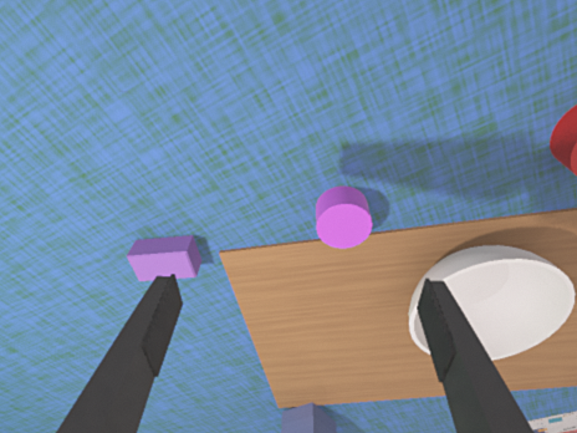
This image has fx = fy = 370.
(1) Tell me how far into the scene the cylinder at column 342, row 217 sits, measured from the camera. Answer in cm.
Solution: 22.5 cm
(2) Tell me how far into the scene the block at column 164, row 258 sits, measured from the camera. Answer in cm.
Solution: 25.2 cm
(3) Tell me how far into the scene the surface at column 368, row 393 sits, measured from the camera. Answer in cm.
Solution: 37.8 cm
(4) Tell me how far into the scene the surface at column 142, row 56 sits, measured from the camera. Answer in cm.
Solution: 19.5 cm
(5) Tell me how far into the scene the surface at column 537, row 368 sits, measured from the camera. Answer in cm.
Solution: 34.5 cm
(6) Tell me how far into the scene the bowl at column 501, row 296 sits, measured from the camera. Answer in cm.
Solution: 27.8 cm
